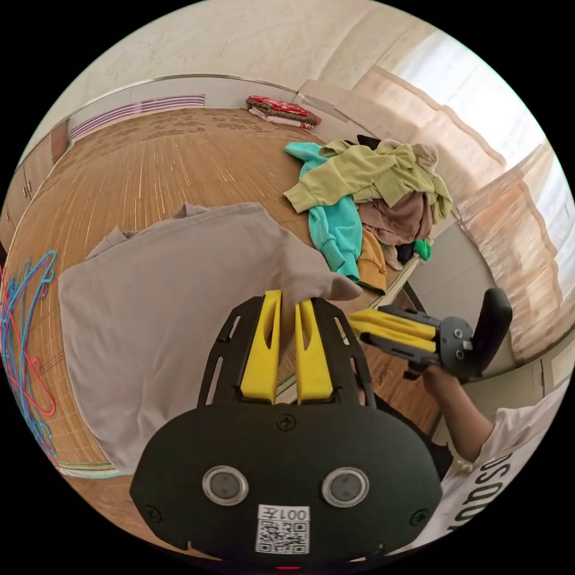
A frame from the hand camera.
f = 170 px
Query: the camera and point (168,366) more than 7.5 centimetres apart? Yes or no?
Result: yes
Query: Tell me the distance between point (168,366) and point (220,261).
Result: ~18.0 centimetres
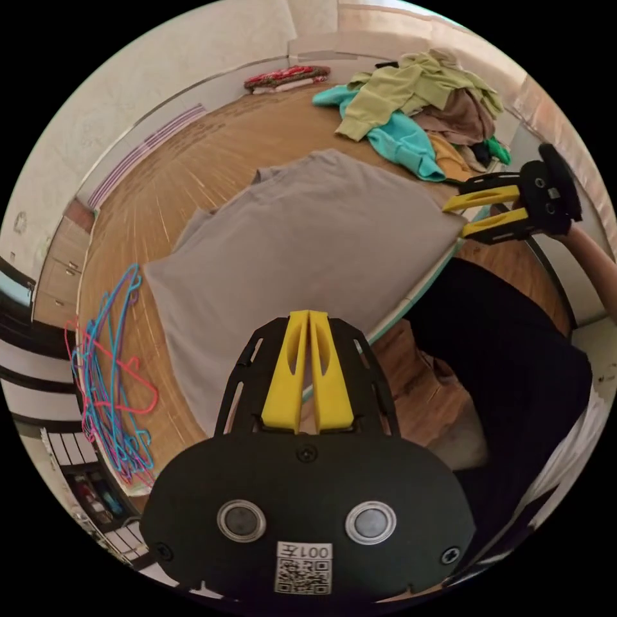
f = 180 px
Query: the camera and point (358,173) more than 10 centimetres apart? Yes or no?
Result: yes
Query: Tell me the distance between point (209,333) and point (436,380).
Result: ~85.3 centimetres
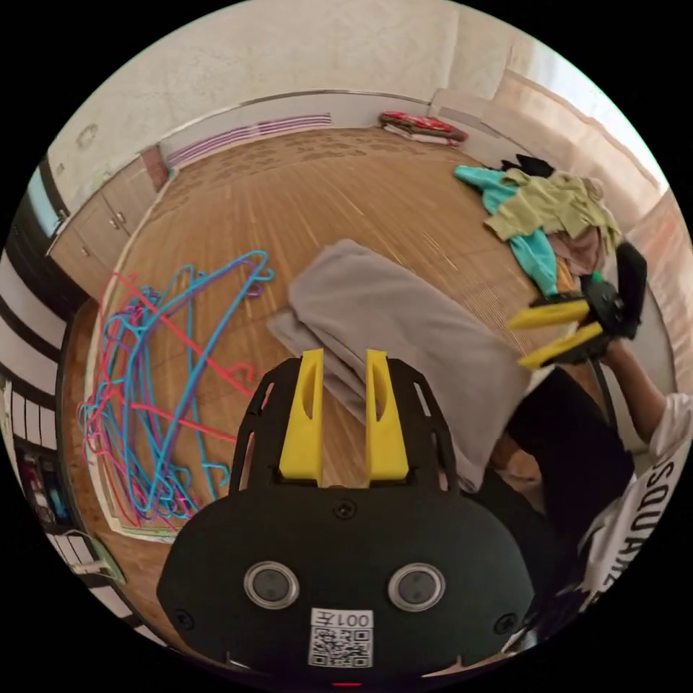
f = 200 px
Query: the camera and point (215,398) more than 10 centimetres apart? Yes or no?
Result: yes
Query: Tell me the distance between point (277,414) and point (390,456).
Result: ~4.8 centimetres
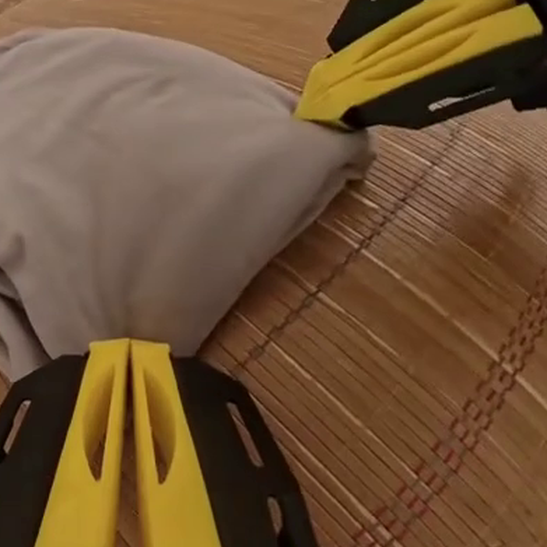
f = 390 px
Query: the camera and point (490,262) more than 50 centimetres apart? Yes or no?
Result: no
Query: Tell me the distance between point (297,343) and point (326,267).
Result: ~4.3 centimetres
